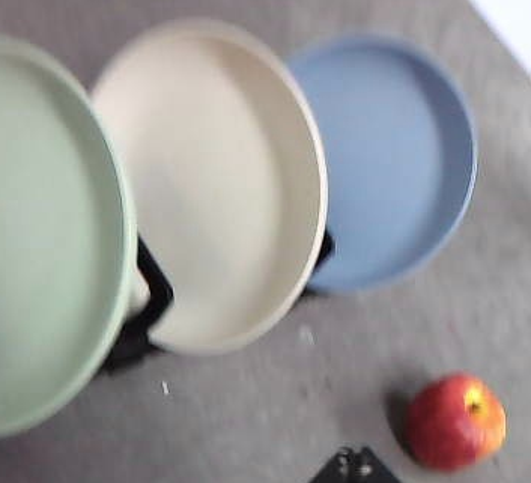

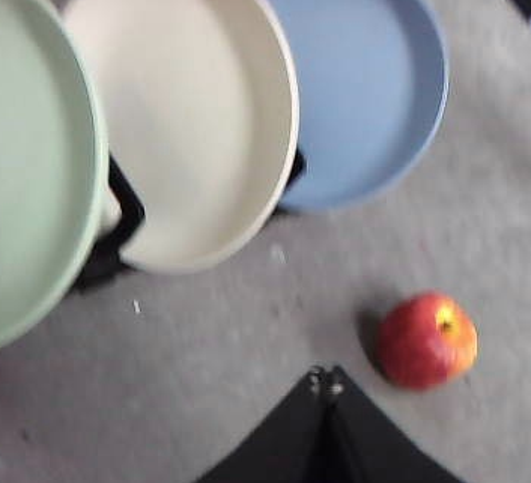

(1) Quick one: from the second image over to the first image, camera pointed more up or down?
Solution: up
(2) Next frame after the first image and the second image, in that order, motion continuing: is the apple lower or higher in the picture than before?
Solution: higher
